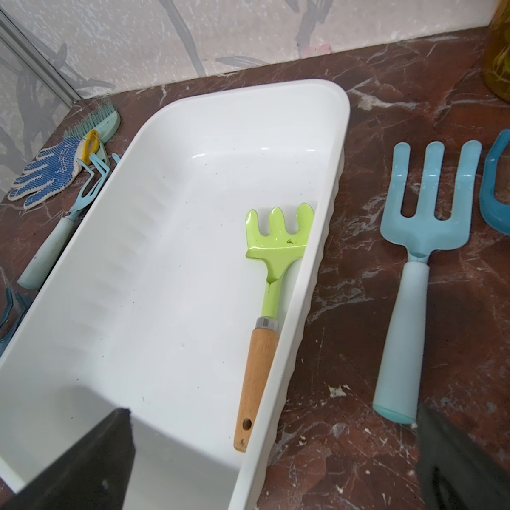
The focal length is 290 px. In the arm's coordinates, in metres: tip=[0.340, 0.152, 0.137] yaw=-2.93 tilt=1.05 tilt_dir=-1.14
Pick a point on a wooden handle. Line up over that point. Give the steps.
Wooden handle: at (264, 337)
Spot straight below the gripper: (338, 432)
Gap right in the image ≈ -0.047 m
Gap up in the image ≈ 0.059 m
Image right, in the arm's axes = (cos(yaw), sin(yaw)) = (cos(-2.93), sin(-2.93)) = (-0.978, -0.210)
Image up, in the arm's axes = (-sin(yaw), cos(yaw)) = (0.210, -0.978)
Move = gap right × image right + gap up × image up = -0.047 × (-0.978, -0.210) + 0.059 × (0.210, -0.978) = (0.058, -0.048) m
Target = tip + move = (0.340, 0.152) + (0.058, -0.048) = (0.398, 0.104) m
Distance to move = √(0.058² + (-0.048)²) = 0.075 m
Lined up to begin with (within 0.02 m)? 0.075 ≥ 0.02, so no
